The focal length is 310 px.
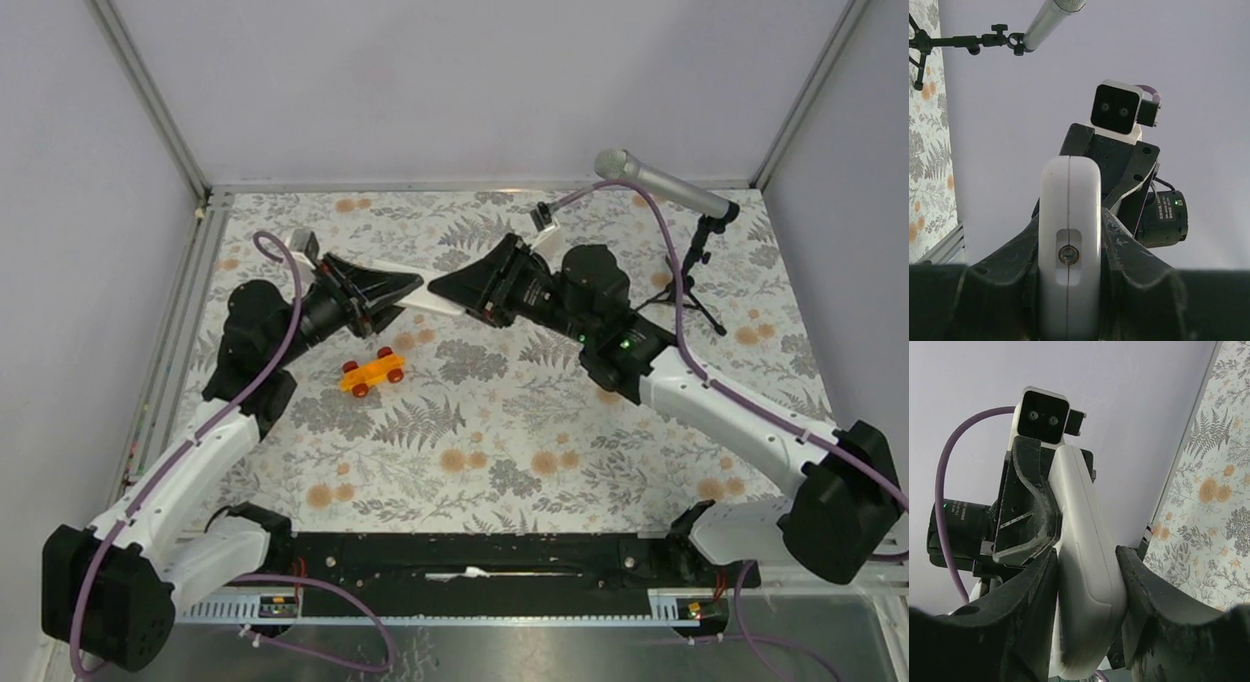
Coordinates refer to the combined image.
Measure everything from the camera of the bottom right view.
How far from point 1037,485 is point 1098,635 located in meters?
0.113

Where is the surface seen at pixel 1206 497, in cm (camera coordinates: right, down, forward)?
(22.9, -2.5, 54.2)

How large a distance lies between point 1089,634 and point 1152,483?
2.255 feet

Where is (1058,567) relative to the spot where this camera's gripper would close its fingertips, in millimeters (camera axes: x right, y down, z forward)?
(-14, 6, -8)

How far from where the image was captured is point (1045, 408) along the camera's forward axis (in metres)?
0.267

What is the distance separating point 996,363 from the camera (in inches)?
23.60

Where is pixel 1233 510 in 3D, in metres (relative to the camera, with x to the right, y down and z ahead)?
(0.245, -0.002, 0.479)

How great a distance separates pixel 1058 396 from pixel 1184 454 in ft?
1.418

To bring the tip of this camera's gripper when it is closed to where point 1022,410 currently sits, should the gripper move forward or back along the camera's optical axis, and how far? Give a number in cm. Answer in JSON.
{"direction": "forward", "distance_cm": 11.5}

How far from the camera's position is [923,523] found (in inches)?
26.81

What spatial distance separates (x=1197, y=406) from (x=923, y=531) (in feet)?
2.140

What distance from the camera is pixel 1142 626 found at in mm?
77

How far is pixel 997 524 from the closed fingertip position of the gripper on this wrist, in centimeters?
9.8

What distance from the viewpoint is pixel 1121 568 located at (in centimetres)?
11.4

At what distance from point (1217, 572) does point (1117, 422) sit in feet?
1.267

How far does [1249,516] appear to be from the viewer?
1.463ft

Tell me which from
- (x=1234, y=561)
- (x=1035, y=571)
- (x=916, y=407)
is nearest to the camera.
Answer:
(x=1035, y=571)

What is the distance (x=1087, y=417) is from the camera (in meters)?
0.671

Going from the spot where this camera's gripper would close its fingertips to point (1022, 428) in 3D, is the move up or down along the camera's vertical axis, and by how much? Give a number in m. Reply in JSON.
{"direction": "up", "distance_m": 0.093}

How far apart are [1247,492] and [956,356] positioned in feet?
1.853

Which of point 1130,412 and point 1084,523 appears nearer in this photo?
point 1084,523

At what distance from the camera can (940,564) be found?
0.316 metres

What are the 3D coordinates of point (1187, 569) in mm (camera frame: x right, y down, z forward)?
(198, 106, 557)

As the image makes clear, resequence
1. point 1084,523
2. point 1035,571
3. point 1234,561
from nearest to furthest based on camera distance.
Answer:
point 1035,571, point 1084,523, point 1234,561

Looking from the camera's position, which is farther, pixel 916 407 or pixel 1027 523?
pixel 916 407

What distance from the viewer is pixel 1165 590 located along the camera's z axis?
0.089 meters
